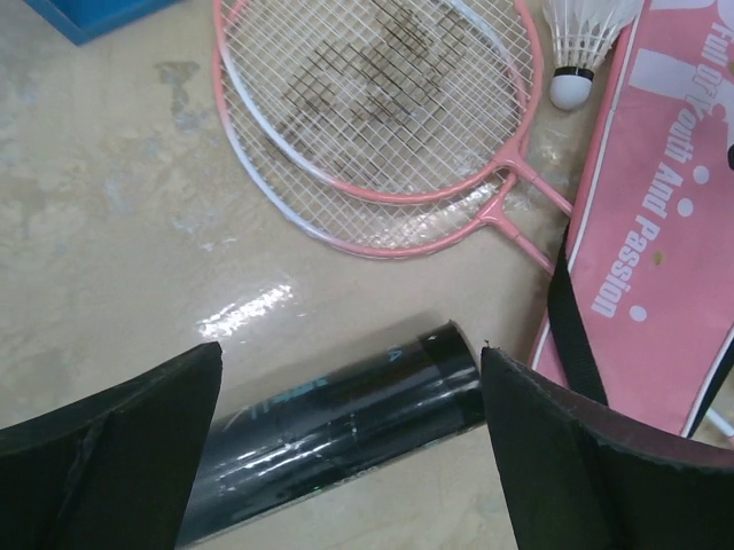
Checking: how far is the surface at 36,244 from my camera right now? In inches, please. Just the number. 12.7
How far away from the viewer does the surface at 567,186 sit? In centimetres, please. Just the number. 32.2
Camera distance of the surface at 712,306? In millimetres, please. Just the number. 281
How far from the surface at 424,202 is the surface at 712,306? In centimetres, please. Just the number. 19.5
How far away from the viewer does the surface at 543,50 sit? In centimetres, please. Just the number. 32.7
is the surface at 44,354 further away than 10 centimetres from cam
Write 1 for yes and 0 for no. 1
